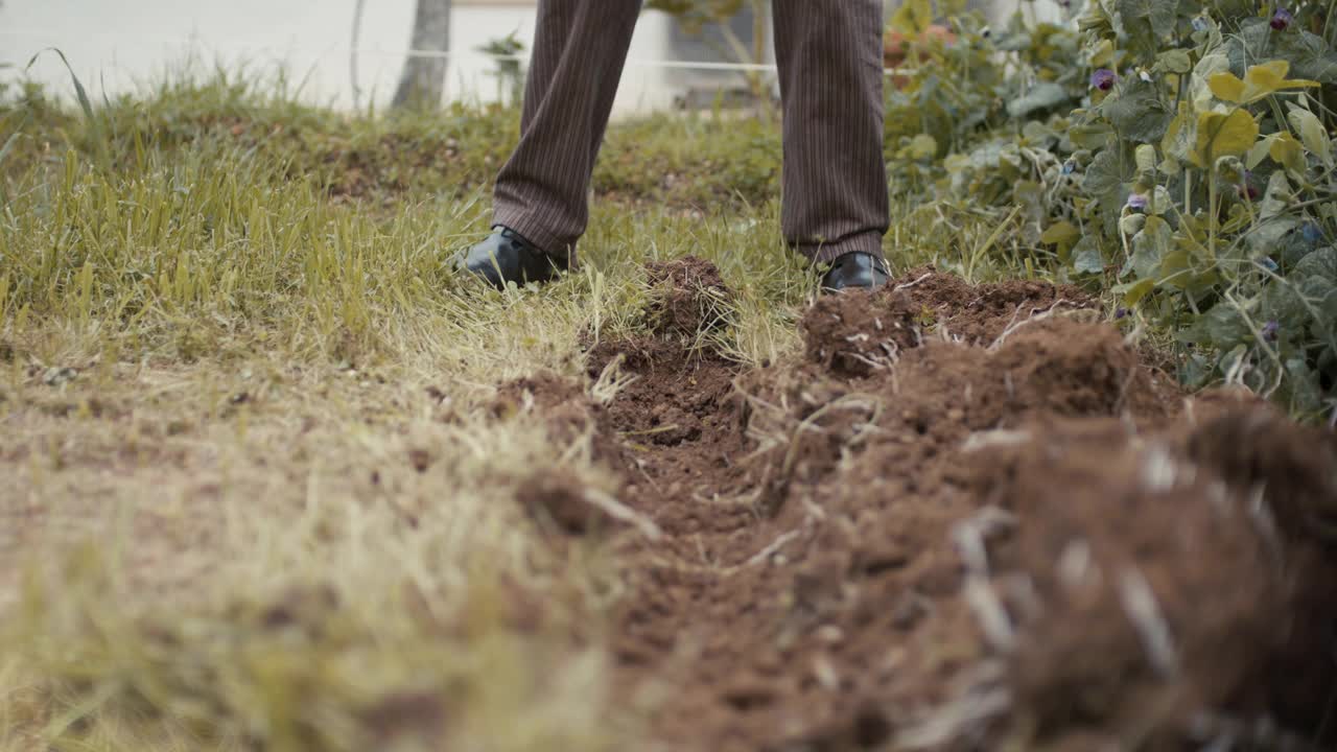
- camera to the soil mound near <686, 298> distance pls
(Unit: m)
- The distance from the camera to the soil mound near <686, 298> is 2.855 meters.
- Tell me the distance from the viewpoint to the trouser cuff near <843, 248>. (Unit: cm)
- From where the picture was taken, the trouser cuff near <843, 248> is about 302.8 centimeters away.
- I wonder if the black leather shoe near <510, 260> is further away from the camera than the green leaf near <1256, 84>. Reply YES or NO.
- YES
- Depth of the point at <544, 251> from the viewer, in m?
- In this image, the depth of the point at <544, 251> is roughly 3.055 meters.
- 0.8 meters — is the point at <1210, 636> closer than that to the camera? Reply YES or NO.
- NO
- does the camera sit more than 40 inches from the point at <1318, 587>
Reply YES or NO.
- YES
